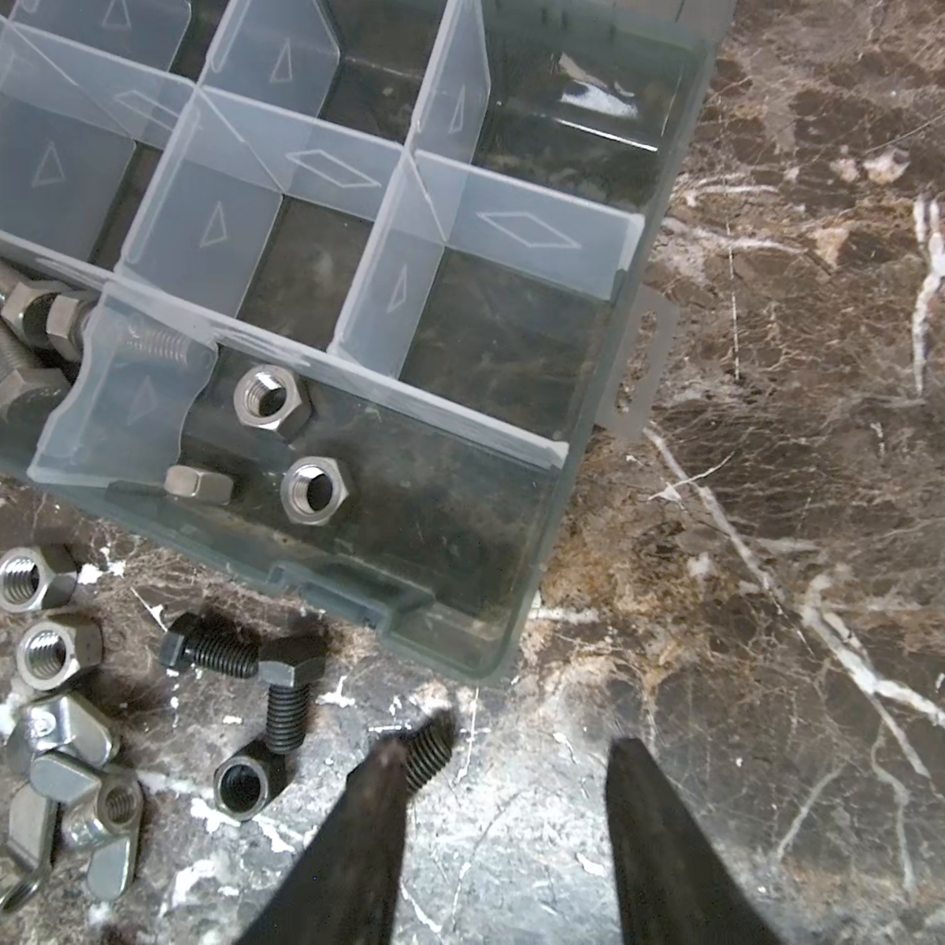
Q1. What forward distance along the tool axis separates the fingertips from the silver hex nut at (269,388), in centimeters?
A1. 13.5 cm

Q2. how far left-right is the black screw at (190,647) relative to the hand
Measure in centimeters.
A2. 11.2 cm to the left

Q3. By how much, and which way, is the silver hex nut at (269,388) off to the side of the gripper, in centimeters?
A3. 9.0 cm to the left

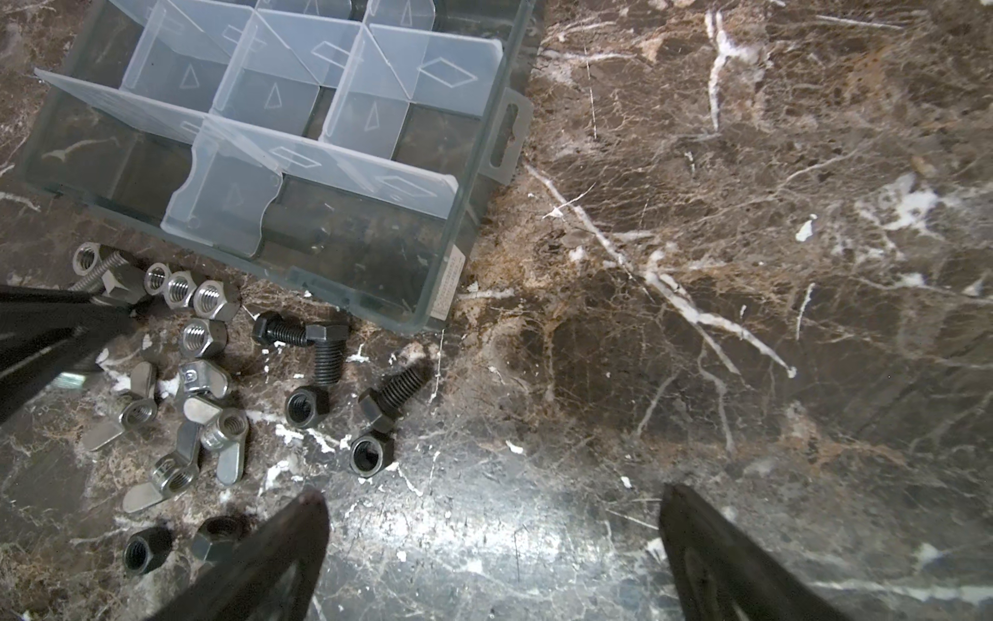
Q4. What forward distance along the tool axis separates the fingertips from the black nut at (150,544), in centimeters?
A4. 6.6 cm

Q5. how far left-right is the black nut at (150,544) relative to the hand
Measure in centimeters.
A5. 20.5 cm to the left

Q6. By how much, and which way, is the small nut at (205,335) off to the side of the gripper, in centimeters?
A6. 18.3 cm to the left

